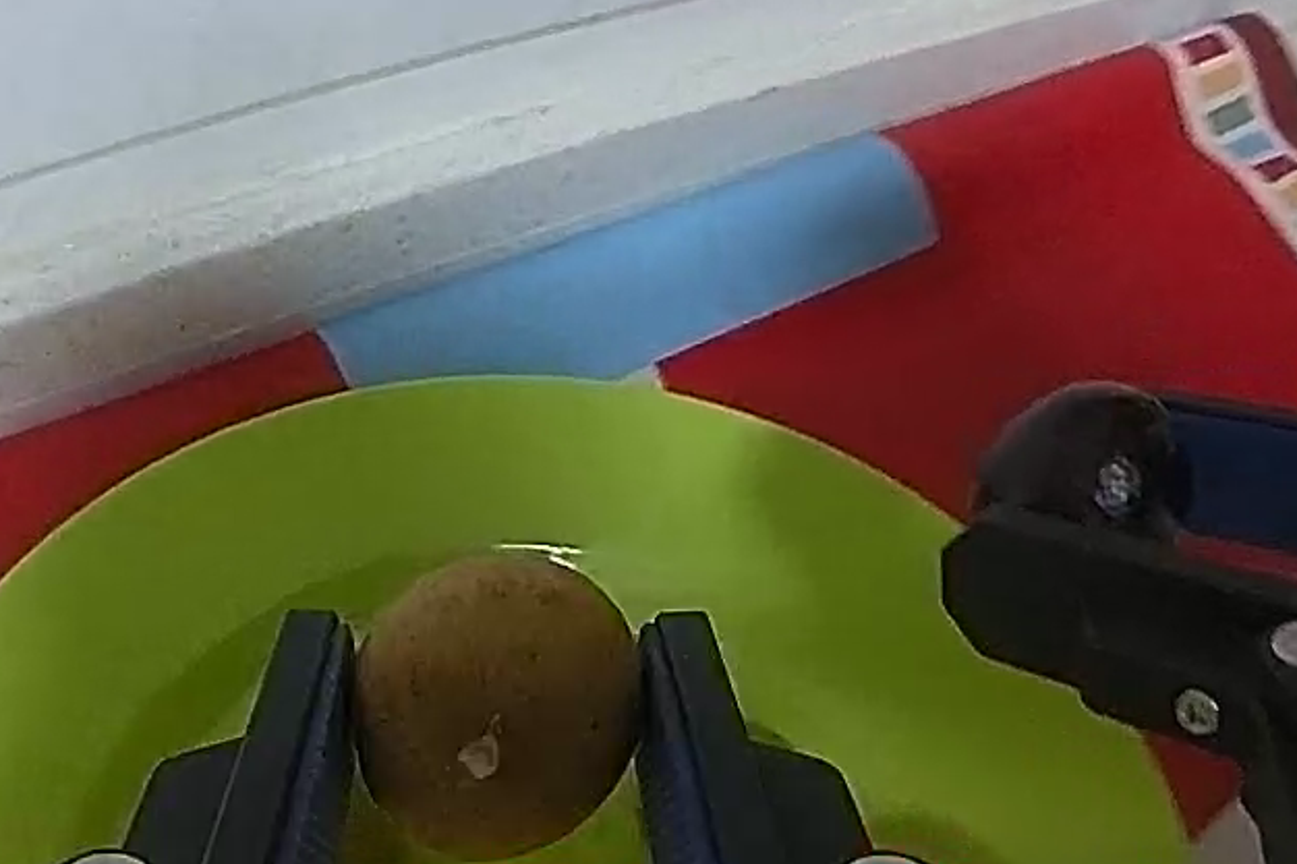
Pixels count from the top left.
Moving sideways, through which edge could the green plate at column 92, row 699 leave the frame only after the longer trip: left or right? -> Right.
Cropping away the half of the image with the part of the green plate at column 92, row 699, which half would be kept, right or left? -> Right.
